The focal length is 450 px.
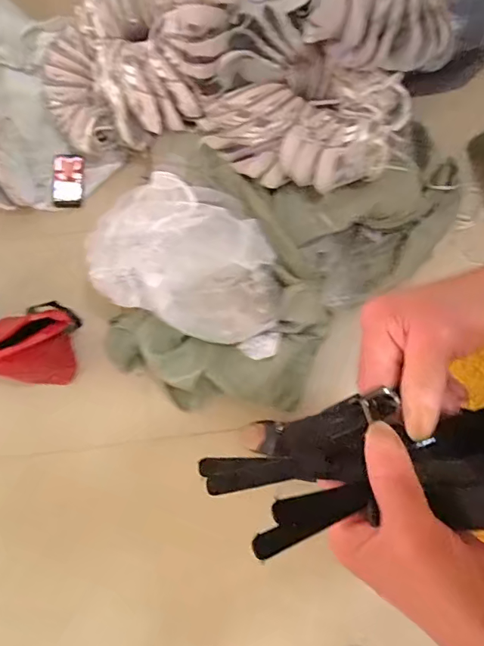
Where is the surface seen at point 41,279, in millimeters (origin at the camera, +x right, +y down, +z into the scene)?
(-609, -132, 1372)

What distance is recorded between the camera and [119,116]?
1.158 metres

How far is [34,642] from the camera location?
1.056 m

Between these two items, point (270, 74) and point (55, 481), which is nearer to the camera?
point (270, 74)

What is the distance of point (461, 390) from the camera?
254 mm

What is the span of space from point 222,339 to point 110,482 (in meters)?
0.489

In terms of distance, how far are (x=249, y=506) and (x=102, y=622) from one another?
0.442 meters

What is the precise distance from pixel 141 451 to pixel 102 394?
182 millimetres

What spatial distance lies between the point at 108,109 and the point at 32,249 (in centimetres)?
45.8

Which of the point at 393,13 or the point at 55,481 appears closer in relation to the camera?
the point at 393,13

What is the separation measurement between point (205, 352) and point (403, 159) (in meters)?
0.703

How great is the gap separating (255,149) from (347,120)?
21.5cm

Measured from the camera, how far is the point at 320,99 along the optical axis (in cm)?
107.3

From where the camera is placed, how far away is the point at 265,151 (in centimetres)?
104.4

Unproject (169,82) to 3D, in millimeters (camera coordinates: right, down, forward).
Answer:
(-172, -570, 1074)

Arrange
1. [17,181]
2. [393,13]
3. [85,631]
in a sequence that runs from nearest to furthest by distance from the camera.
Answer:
[393,13], [85,631], [17,181]

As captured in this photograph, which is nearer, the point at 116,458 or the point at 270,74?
the point at 270,74

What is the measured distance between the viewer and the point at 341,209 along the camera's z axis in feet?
3.603

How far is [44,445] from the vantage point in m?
1.174

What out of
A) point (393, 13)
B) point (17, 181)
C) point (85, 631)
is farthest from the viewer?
point (17, 181)

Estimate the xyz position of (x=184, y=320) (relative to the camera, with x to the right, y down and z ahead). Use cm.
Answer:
(-12.7, -0.6, 99.2)

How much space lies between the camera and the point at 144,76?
3.555 feet

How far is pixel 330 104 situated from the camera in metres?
1.063
